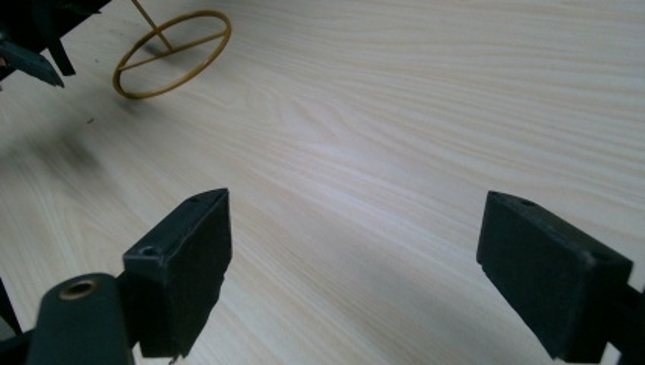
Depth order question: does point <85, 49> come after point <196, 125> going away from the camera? Yes.
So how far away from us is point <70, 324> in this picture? Around 5.1 cm.
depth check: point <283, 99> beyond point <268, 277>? Yes.
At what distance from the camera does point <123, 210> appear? Around 27.2 cm.
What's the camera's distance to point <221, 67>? Around 35.1 cm.
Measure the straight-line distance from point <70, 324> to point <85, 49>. Around 58.6 cm.
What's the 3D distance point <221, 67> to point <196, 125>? Around 8.3 cm.
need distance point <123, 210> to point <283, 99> Around 16.3 cm.
